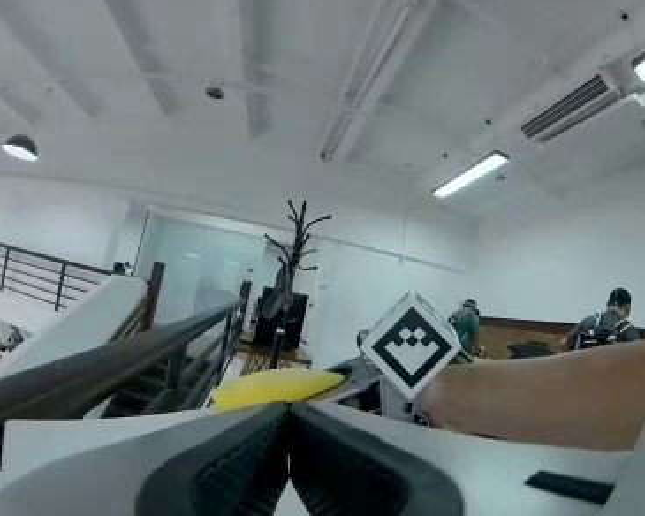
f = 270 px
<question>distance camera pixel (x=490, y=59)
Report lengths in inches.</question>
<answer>Close to 76.4 in.</answer>
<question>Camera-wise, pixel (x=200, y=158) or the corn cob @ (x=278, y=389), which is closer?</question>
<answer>The corn cob @ (x=278, y=389), by the look of it.</answer>
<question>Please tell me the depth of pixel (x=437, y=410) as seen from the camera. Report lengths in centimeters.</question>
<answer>24.1 cm.</answer>
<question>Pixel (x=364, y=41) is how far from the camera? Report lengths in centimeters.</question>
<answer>That's 199.7 cm.</answer>
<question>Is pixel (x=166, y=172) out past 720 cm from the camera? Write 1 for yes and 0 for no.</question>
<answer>0</answer>
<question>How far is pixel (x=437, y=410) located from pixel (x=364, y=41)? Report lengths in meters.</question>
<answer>It's about 2.696 m.</answer>
